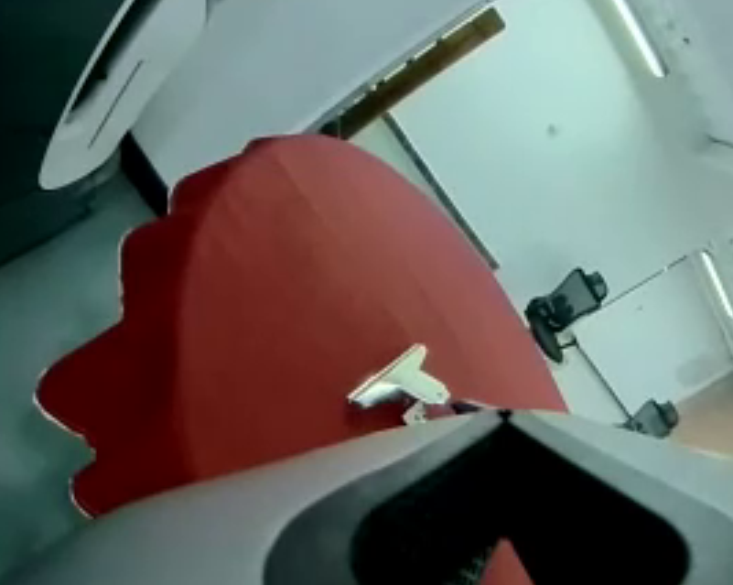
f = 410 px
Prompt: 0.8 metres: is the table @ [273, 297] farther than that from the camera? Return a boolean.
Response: False

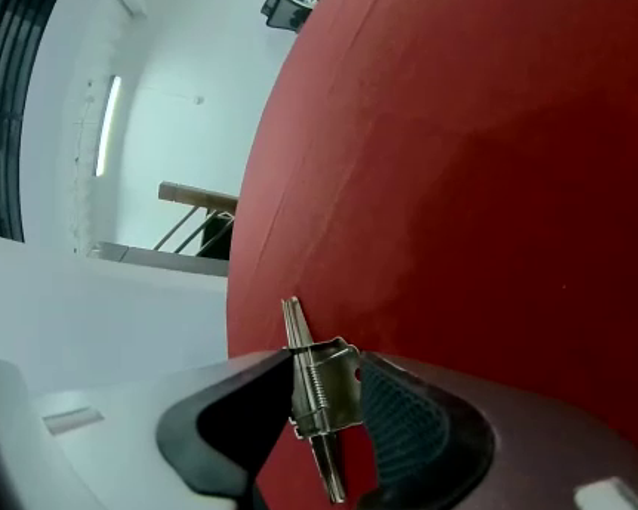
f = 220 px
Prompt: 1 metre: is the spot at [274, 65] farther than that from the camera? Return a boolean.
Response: True

